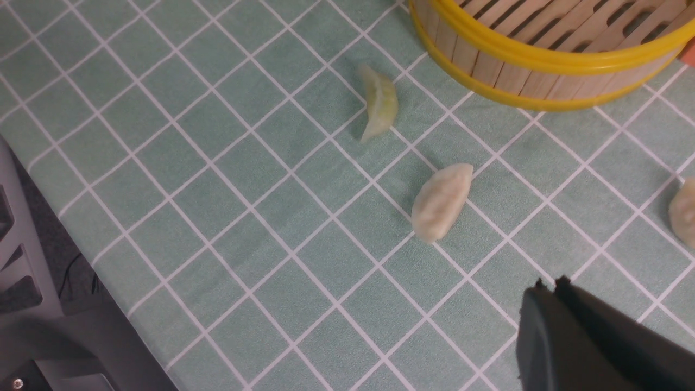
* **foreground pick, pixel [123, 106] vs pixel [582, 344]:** pixel [582, 344]
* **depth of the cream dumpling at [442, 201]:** 0.34 meters
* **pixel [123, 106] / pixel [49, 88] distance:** 0.07 meters
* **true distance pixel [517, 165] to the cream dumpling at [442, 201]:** 0.07 meters
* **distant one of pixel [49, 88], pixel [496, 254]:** pixel [49, 88]
